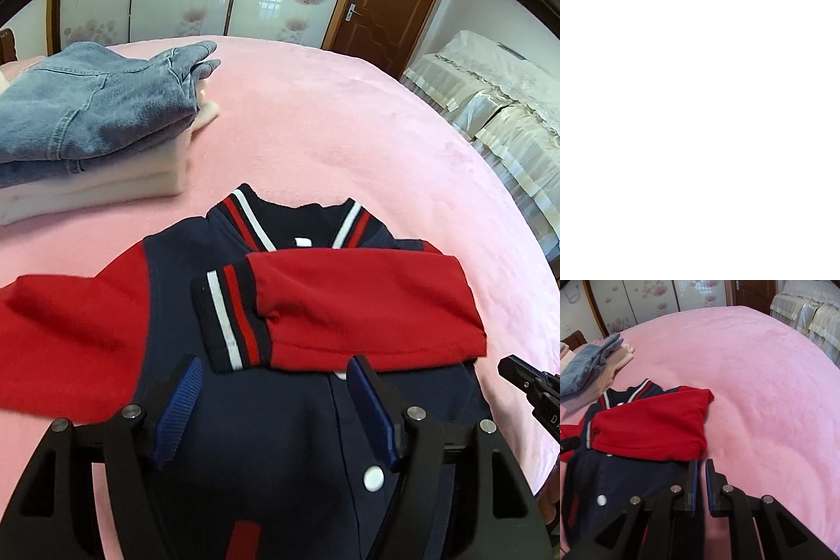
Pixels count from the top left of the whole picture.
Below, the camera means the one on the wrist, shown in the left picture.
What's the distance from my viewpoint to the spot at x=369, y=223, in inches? The spot at x=369, y=223 sits about 10 inches away.
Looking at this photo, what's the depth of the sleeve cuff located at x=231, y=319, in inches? About 7 inches.
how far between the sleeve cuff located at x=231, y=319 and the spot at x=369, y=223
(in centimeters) 16 centimeters
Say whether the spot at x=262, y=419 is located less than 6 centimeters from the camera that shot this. nope
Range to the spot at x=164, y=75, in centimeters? Depth: 17 centimeters.
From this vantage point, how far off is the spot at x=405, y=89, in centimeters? Roughly 78 centimeters.
